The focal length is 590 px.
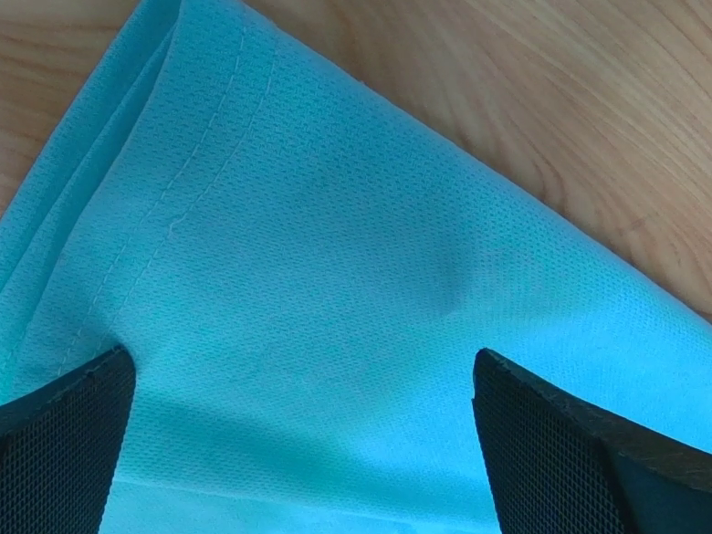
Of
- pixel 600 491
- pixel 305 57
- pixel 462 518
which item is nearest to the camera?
pixel 600 491

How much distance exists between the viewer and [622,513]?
0.265 ft

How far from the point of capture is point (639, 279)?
177 mm

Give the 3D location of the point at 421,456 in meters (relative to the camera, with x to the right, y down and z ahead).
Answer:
(0.021, 0.062, 0.193)

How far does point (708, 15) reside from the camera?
0.14 metres

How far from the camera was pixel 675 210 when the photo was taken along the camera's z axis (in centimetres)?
17.1

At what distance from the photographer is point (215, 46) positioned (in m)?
0.11

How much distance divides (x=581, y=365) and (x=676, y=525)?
125 mm

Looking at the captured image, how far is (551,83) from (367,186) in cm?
4.7

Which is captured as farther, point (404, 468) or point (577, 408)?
point (404, 468)

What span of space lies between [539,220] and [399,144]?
4.5 cm

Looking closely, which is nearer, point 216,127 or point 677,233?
point 216,127

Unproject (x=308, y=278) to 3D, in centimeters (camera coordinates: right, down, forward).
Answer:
(-1.2, 0.3, 14.0)

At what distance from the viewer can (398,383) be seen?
0.17 metres

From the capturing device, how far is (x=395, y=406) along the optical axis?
0.18 metres

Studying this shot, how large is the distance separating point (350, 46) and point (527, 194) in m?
0.06

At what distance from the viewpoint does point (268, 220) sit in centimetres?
12.8

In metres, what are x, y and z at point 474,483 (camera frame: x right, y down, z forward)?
(0.041, 0.075, 0.208)

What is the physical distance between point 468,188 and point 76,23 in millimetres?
87

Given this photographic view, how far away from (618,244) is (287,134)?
10.5 centimetres

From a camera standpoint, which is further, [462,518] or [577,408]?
[462,518]

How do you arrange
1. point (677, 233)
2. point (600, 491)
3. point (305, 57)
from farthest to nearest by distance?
point (677, 233), point (305, 57), point (600, 491)

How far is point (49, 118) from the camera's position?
0.11m
